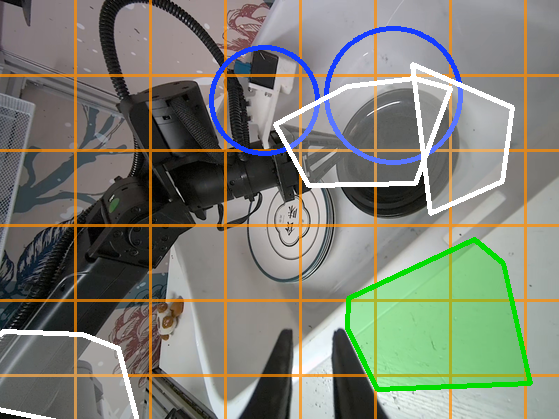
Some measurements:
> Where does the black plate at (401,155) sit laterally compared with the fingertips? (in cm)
Right 11.7 centimeters
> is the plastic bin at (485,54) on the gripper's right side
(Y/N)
Y
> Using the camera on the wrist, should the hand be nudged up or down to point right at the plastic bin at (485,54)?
Up
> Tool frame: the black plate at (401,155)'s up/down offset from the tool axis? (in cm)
Up 0.7 centimeters
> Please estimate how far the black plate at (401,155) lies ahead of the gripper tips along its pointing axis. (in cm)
23.0 centimeters
